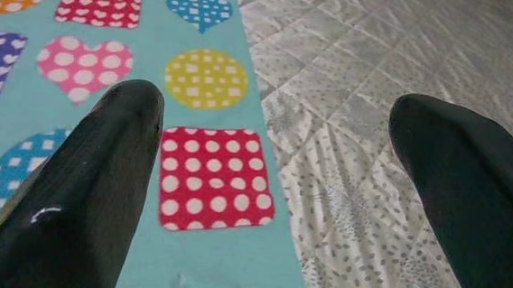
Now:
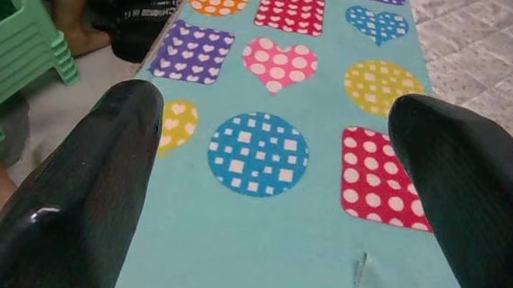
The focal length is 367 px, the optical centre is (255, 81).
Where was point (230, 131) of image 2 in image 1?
[17, 160]
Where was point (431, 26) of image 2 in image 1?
[255, 8]
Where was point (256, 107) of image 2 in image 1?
[55, 124]
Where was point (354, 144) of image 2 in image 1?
[174, 147]
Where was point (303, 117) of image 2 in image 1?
hidden
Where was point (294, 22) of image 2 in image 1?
[106, 14]
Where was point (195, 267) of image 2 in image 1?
out of view
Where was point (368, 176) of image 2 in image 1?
[189, 180]
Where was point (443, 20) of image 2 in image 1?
[266, 0]
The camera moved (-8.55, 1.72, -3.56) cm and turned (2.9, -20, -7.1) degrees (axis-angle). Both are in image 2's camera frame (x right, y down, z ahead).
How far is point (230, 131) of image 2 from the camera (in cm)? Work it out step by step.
In image 1: (17, 160)
Lens distortion: small
Without the rotation = (17, 160) rotated by (-2.9, 20, 7.1) degrees = (161, 148)
Shift in x = 161 - 230 = -69 px
Pixels from centre = 161 - 255 = -94 px
Depth = (focal length · move right - pixels from centre · move ahead) / shift = (367 · (-8.55) - (-94) · (-3.56)) / (-69) = (-3137.85 - 334.64) / (-69) = -3472.49 / (-69) = 50.3 cm
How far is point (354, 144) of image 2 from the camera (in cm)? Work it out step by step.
In image 1: (174, 147)
Lens distortion: small
Without the rotation = (174, 147) rotated by (-2.9, 20, 7.1) degrees = (295, 163)
Shift in x = 295 - 354 = -59 px
Pixels from centre = 295 - 255 = 40 px
Depth = (focal length · move right - pixels from centre · move ahead) / shift = (367 · (-8.55) - 40 · (-3.56)) / (-59) = (-3137.85 - (-142.4)) / (-59) = -2995.45 / (-59) = 50.8 cm
